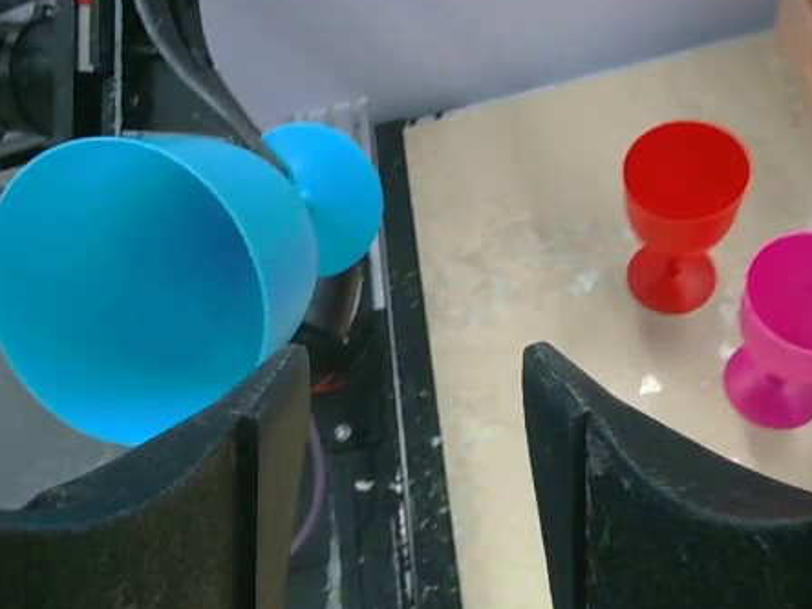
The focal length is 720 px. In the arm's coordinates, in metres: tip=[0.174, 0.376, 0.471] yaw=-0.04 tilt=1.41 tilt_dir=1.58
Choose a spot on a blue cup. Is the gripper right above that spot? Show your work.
Blue cup: at (149, 262)
Going straight down, the gripper lands at: (578, 588)
Gap right in the picture ~ -0.097 m
Gap up in the picture ~ 0.056 m
Picture right, in the arm's axes = (cos(yaw), sin(yaw)) = (cos(-0.04), sin(-0.04)) = (0.999, -0.040)
Picture up, in the arm's axes = (-sin(yaw), cos(yaw)) = (0.040, 0.999)
Move = gap right * picture right + gap up * picture up = -0.097 * (0.999, -0.040) + 0.056 * (0.040, 0.999) = (-0.095, 0.060) m
Target = tip + move = (0.174, 0.376) + (-0.095, 0.060) = (0.079, 0.436) m
Length of the move = sqrt((-0.095)**2 + 0.060**2) = 0.112 m
Lined up (within 0.02 m)? 0.112 >= 0.02, so no
